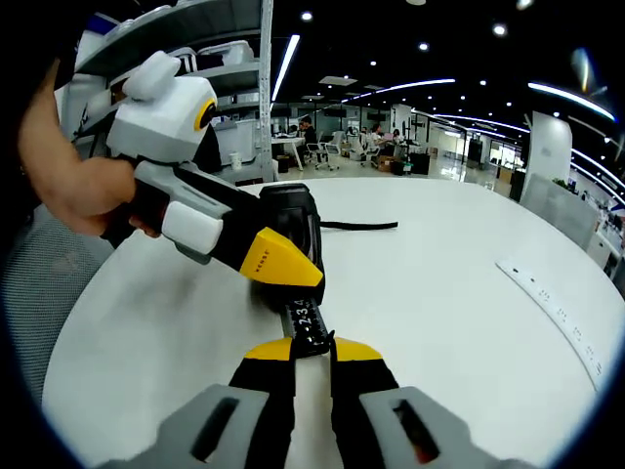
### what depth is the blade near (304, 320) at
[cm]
13.1 cm

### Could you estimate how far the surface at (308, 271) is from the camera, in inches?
5.0 in

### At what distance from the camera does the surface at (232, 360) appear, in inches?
4.5 in

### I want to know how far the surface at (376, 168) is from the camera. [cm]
449.9 cm

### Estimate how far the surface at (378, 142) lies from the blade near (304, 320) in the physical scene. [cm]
525.7 cm

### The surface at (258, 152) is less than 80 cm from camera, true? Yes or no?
no

